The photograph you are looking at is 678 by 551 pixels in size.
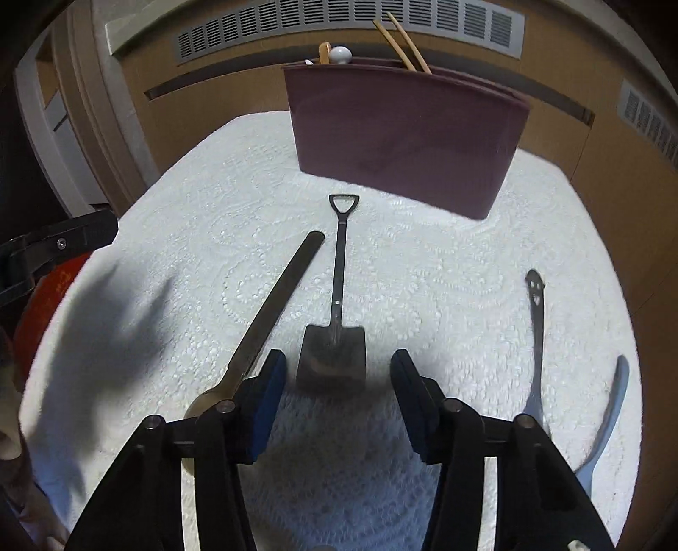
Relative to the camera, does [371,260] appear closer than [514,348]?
No

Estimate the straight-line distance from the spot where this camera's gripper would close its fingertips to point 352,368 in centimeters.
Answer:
1.0

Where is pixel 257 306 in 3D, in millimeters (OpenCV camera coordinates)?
(-46, 11, 146)

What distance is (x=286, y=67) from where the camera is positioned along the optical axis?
144 mm

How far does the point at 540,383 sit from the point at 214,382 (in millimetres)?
181

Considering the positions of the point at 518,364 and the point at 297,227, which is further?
the point at 297,227

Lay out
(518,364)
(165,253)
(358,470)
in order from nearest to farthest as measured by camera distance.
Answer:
(358,470)
(518,364)
(165,253)

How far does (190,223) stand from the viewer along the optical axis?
19.6cm

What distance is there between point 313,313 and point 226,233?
0.10 metres

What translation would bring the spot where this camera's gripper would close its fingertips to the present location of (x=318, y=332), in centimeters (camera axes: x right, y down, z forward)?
(-1.1, -1.4, 0.5)

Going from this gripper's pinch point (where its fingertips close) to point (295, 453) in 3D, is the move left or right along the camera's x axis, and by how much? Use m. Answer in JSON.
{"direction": "left", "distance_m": 0.020}

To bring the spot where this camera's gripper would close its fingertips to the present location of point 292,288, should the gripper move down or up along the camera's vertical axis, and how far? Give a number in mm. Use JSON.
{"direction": "up", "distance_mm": 36}

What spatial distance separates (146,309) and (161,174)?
0.64 meters

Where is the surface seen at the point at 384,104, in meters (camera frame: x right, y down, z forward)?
(0.032, -0.125, 0.144)

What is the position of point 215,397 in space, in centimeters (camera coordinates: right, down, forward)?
(-6.2, 5.6, 11.4)

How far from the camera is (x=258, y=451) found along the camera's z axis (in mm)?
68

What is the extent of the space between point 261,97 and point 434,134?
368 millimetres

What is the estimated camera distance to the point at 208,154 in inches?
11.07

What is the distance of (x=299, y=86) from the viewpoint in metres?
0.15

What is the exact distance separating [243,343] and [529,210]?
267 mm

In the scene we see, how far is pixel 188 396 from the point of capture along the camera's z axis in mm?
114

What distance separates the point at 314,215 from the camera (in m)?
0.19

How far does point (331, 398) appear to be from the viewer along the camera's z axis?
0.12m

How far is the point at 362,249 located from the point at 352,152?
0.281 ft

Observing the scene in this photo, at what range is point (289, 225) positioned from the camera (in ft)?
0.60

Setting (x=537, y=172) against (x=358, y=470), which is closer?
(x=358, y=470)

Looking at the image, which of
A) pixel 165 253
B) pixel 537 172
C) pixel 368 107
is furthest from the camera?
pixel 537 172
